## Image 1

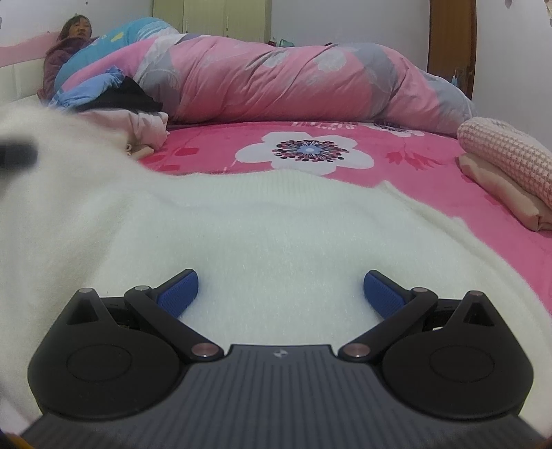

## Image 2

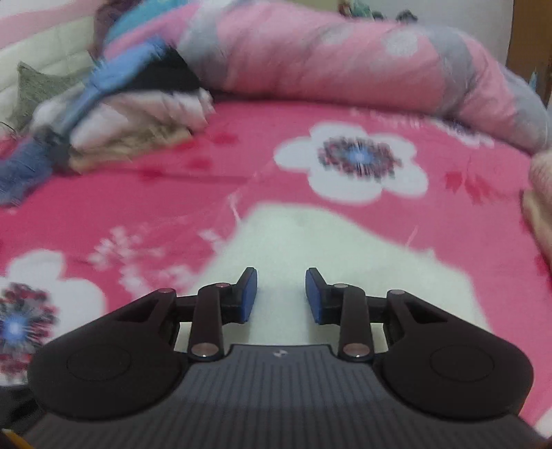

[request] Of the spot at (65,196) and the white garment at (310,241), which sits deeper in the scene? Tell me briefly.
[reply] It would be the spot at (65,196).
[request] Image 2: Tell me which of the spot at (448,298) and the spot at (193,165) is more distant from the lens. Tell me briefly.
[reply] the spot at (193,165)
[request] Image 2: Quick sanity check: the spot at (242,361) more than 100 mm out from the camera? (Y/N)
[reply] N
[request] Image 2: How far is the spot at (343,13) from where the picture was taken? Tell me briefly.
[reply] Around 1486 mm.
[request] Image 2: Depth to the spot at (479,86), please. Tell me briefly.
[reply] Around 461 mm.
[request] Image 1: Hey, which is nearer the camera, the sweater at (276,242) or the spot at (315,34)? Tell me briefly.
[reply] The nearer one is the sweater at (276,242).
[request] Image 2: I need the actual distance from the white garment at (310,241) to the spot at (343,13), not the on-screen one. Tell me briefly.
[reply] Approximately 2070 mm.
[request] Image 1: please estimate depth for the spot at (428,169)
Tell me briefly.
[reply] Its depth is about 425 mm.
